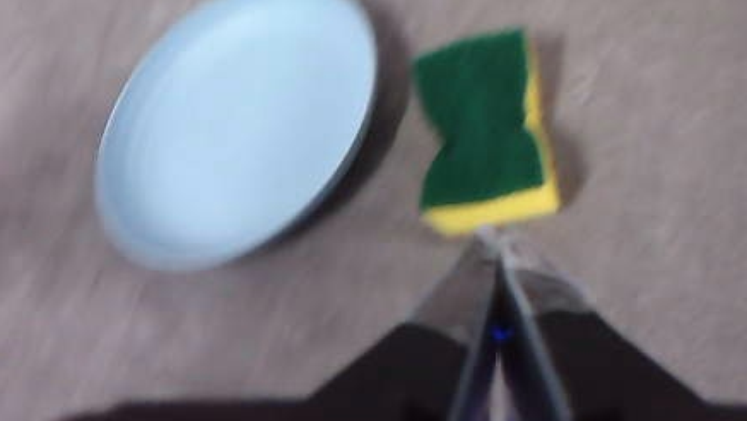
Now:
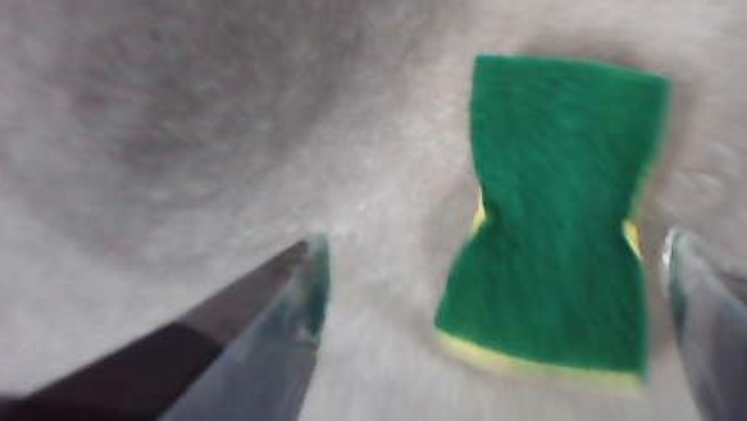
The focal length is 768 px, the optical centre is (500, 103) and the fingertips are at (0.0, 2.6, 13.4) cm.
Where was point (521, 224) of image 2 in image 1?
[454, 132]
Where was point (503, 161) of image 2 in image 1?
[439, 106]
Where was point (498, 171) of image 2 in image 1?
[438, 112]
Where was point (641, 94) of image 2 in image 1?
[510, 43]
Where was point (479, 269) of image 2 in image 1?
[437, 166]
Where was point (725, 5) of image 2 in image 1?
out of view
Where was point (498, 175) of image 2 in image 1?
[438, 114]
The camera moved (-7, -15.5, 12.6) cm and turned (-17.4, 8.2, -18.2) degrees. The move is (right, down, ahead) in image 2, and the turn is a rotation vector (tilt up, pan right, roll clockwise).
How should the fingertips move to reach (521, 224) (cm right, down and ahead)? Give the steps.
Same point in image 1: (454, 132)
Lens distortion: small
Without the rotation = (454, 132) rotated by (17.4, -8.2, 18.2) degrees = (370, -140)
Disparity in y = -140 − 224 = -364 px
Pixels from centre = -140 − 103 = -243 px
Depth = (focal length × move down − pixels from centre × move ahead) ÷ disparity = (768 × (-15.5) − (-243) × 12.6) ÷ (-364) = (-11904 − (-3061.8)) ÷ (-364) = -8842.2 ÷ (-364) = 24.3 cm
Right of the camera = (x − centre x) × depth ÷ focal length = (521 − 500) × 24.3 ÷ 768 = 0.7 cm
Down from the camera = (y − centre y) × depth ÷ focal length = (224 − 103) × 24.3 ÷ 768 = 3.8 cm
Offset = (right, down, depth) − fingertips = (0.7, 3.8, 24.3) − (0.0, 2.6, 13.4) = (0.7, 1.2, 10.9) cm
Between the fingers? no
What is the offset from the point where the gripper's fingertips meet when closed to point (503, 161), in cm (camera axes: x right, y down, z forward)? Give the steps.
Same point in image 1: (439, 106)
Lens distortion: small
Without the rotation = (439, 106) rotated by (17.4, -8.2, 18.2) degrees = (363, -173)
Disparity in y = -173 − 161 = -334 px
Pixels from centre = -173 − 103 = -276 px
Depth = (focal length × move down − pixels from centre × move ahead) ÷ disparity = (768 × (-15.5) − (-276) × 12.6) ÷ (-334) = (-11904 − (-3477.6)) ÷ (-334) = -8426.4 ÷ (-334) = 25.2 cm
Right of the camera = (x − centre x) × depth ÷ focal length = (503 − 500) × 25.2 ÷ 768 = 0.1 cm
Down from the camera = (y − centre y) × depth ÷ focal length = (161 − 103) × 25.2 ÷ 768 = 1.9 cm
Offset = (right, down, depth) − fingertips = (0.1, 1.9, 25.2) − (0.0, 2.6, 13.4) = (0.1, -0.7, 11.8) cm
Between the fingers? no
